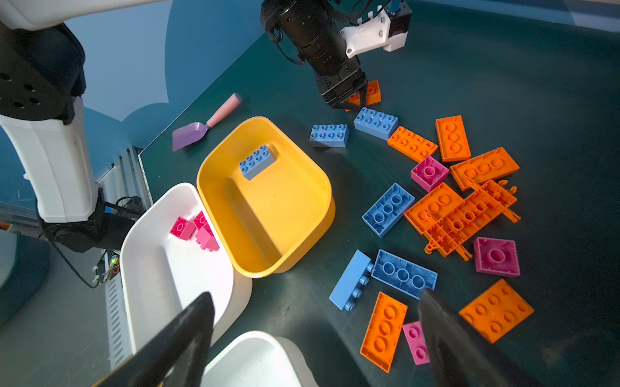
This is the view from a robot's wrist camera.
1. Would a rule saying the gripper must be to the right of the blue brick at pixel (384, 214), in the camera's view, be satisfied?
no
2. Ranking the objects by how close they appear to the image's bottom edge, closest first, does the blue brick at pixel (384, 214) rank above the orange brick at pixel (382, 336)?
no
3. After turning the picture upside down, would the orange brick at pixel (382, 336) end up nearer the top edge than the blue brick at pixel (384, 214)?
yes
